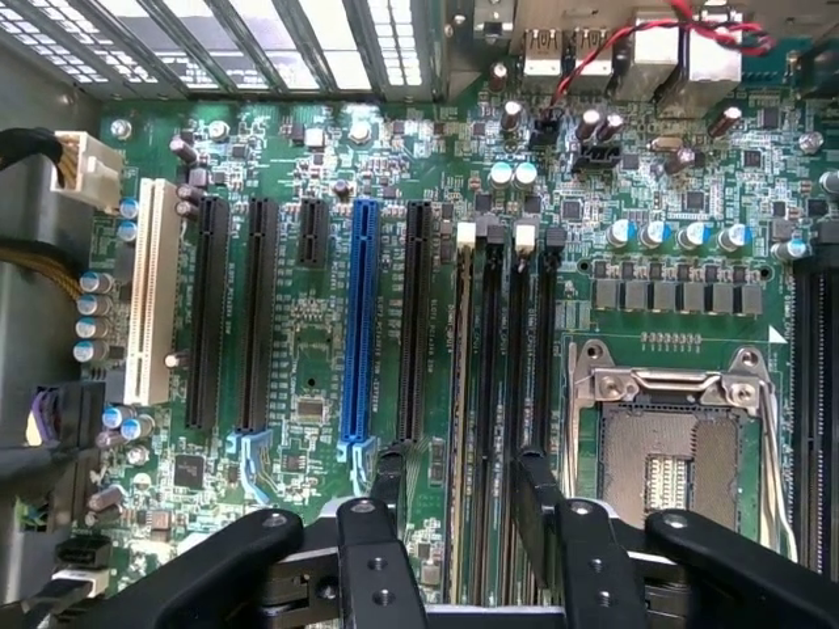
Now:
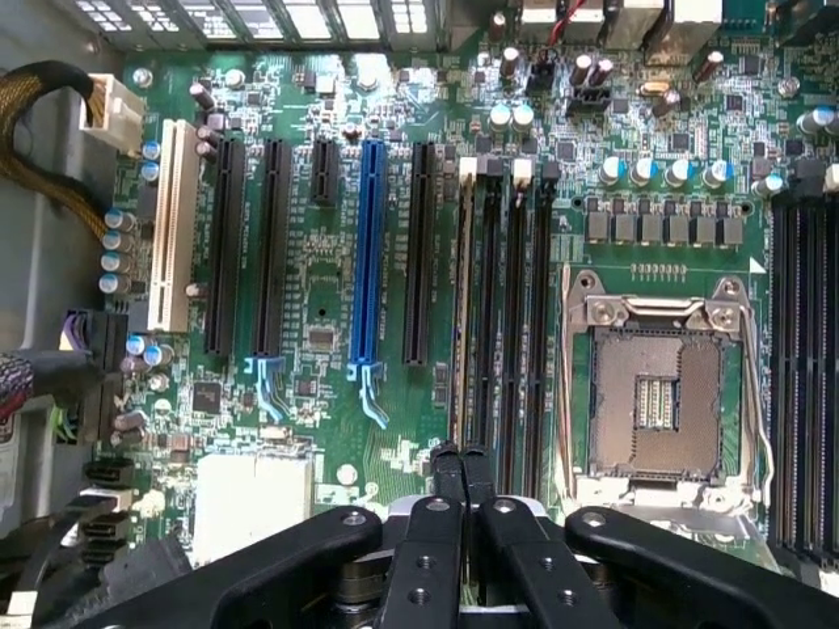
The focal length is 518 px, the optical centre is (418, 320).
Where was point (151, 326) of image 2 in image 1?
[128, 401]
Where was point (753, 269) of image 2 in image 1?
[772, 339]
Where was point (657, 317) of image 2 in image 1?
[670, 392]
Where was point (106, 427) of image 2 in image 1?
[81, 506]
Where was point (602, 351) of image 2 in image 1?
[610, 428]
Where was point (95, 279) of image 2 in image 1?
[69, 346]
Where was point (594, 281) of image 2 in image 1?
[602, 350]
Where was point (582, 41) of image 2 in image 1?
[589, 91]
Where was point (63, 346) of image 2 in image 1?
[30, 431]
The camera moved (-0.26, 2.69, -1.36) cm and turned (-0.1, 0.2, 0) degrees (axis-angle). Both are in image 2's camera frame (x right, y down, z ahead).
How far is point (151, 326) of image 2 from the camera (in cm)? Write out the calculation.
Same point in image 1: (128, 401)
Lens distortion: small
With the camera's turn undone = (128, 401) rotated by (0.1, -0.2, 0) degrees = (126, 400)
Shift in y = 400 - 326 = 74 px
Pixels from centre = 400 - 320 = 80 px
Depth = (focal length · move down - pixels from centre · move ahead) / shift = (518 · 2.69 - 80 · (-1.36)) / 74 = (1393.42 - (-108.8)) / 74 = 1502.22 / 74 = 20.3 cm
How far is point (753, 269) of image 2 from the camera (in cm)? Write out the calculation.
Same point in image 1: (772, 339)
Lens distortion: small
With the camera's turn undone = (772, 339) rotated by (0.1, -0.2, 0) degrees = (769, 338)
Shift in y = 338 - 269 = 69 px
Pixels from centre = 338 - 320 = 18 px
Depth = (focal length · move down - pixels from centre · move ahead) / shift = (518 · 2.69 - 18 · (-1.36)) / 69 = (1393.42 - (-24.48)) / 69 = 1417.9 / 69 = 20.5 cm
